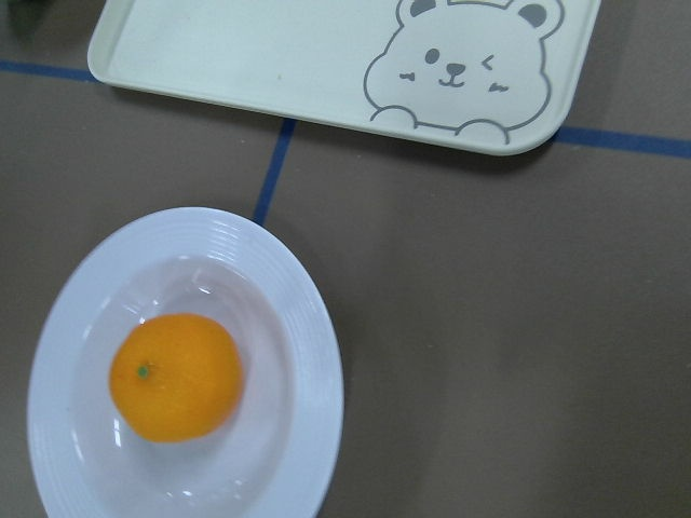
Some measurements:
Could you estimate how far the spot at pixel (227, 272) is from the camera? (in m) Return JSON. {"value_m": 0.306}
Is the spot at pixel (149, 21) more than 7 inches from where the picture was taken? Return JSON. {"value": true}
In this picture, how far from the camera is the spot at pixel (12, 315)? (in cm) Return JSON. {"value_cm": 40.1}
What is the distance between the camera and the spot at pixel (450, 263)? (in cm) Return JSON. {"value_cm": 28.4}
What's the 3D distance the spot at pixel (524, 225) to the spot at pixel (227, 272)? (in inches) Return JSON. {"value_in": 6.9}
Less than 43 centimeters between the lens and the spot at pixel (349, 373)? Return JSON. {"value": true}
